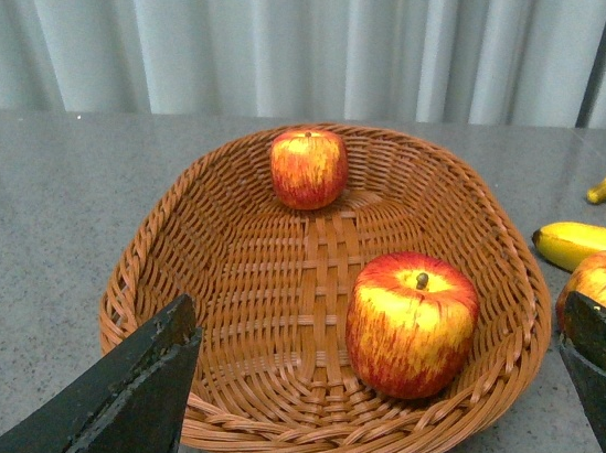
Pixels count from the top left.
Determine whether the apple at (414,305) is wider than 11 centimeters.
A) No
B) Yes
A
